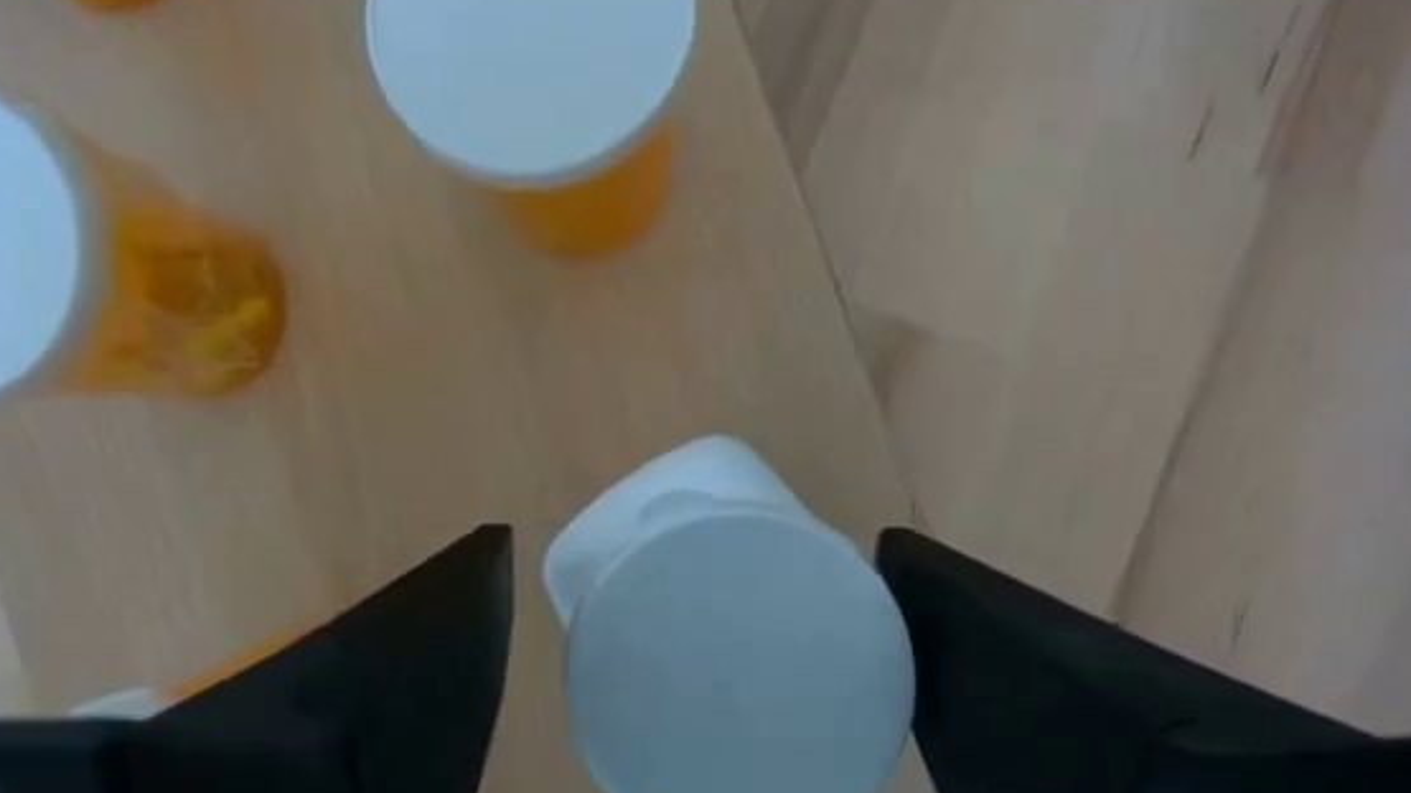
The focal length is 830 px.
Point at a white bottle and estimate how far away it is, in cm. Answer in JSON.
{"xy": [730, 664], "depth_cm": 8.6}
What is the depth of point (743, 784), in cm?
8.6
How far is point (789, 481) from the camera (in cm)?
17.3
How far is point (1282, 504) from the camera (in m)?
0.210
